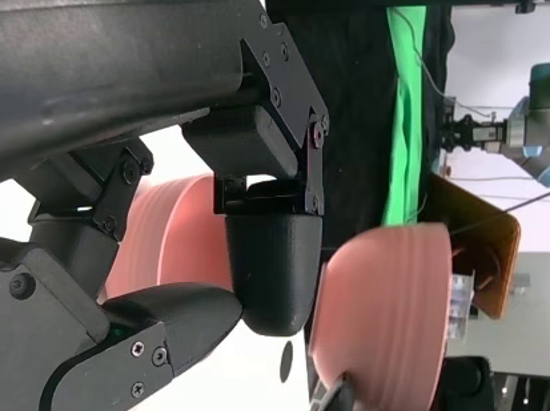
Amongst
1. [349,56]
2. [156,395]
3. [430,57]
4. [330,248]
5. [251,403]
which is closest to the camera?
[156,395]

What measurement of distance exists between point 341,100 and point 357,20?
13.7 centimetres

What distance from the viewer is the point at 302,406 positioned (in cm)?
85.4

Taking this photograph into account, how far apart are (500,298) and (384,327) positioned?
3.297 feet

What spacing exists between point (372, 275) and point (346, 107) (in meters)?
0.726

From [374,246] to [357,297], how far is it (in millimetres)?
29

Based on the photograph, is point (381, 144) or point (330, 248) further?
point (330, 248)

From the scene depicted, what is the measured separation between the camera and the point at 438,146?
1.533 metres

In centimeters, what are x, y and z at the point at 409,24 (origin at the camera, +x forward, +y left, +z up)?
(88.9, -22.0, 29.7)

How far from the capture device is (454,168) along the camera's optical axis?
6.977 feet

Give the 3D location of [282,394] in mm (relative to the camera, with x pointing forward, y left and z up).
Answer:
(735, -11, -267)

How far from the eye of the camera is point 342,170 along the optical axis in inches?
39.66

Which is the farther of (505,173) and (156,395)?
(505,173)

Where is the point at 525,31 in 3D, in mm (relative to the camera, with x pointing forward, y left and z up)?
(2131, -980, 683)

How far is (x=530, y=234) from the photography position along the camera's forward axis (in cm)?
224.7

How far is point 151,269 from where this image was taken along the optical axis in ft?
0.965

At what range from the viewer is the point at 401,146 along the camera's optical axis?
3.195 feet

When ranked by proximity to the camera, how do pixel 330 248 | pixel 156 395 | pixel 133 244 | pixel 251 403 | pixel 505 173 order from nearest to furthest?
pixel 133 244 < pixel 156 395 < pixel 251 403 < pixel 330 248 < pixel 505 173

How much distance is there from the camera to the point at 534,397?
4751 mm

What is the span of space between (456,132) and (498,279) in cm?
49.7

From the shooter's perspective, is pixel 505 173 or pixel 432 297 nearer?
pixel 432 297

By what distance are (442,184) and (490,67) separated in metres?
1.093

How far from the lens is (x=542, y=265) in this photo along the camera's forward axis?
5.459 ft
